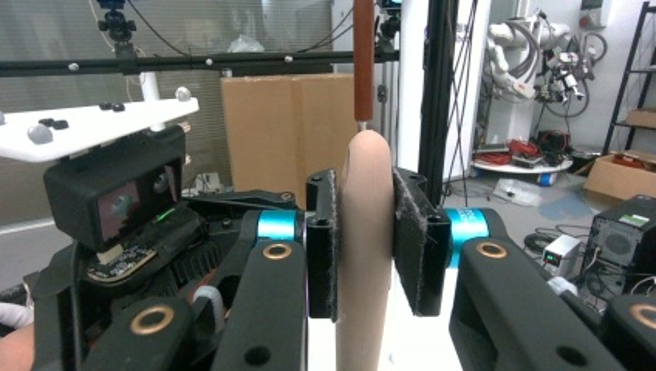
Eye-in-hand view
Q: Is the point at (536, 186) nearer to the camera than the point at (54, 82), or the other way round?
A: the point at (54, 82)
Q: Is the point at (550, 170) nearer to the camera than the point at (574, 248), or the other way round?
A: the point at (574, 248)
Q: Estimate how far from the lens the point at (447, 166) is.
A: 2.35 m
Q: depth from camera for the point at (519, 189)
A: 2.42 m
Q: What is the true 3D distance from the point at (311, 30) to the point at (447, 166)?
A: 1.42 m
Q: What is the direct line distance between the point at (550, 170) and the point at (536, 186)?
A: 0.16 m
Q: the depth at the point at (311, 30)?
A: 2.52 m
